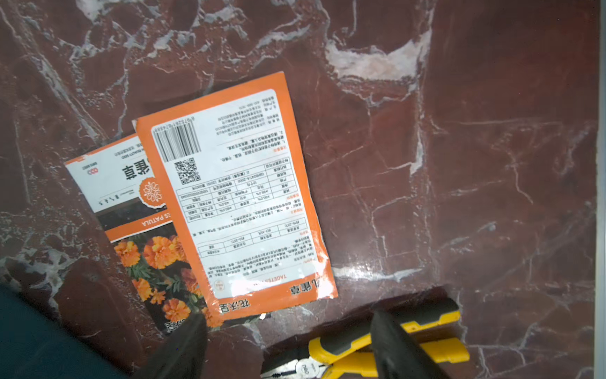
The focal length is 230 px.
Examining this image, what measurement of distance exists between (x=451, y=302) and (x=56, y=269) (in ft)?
1.15

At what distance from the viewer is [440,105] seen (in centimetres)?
16.6

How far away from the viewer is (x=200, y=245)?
19.0 centimetres

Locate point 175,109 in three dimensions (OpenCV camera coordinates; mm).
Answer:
(-94, -54, 166)

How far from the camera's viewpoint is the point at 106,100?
0.17 metres

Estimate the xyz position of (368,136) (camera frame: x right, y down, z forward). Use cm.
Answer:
(4.6, -3.5, 17.2)

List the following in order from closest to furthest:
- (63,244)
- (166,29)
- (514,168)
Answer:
1. (166,29)
2. (514,168)
3. (63,244)

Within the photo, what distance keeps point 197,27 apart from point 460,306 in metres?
0.28

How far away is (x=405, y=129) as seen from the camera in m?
0.17

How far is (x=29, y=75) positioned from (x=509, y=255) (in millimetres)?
388

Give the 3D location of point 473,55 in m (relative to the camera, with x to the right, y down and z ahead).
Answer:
(0.108, -0.079, 0.158)

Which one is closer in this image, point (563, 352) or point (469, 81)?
point (469, 81)

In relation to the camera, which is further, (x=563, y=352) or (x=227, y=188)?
(x=563, y=352)

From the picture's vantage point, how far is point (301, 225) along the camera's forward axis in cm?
19.0

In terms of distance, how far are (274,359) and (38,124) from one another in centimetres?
27.2

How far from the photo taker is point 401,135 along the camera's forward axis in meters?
0.17

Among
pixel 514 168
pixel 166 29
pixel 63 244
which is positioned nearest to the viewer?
pixel 166 29

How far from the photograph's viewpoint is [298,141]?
0.17m

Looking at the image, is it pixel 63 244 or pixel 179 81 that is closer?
pixel 179 81

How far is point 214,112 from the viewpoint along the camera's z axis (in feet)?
0.55

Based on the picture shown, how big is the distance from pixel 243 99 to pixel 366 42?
3.50 inches

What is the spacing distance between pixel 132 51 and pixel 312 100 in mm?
132

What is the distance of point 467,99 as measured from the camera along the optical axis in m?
0.17
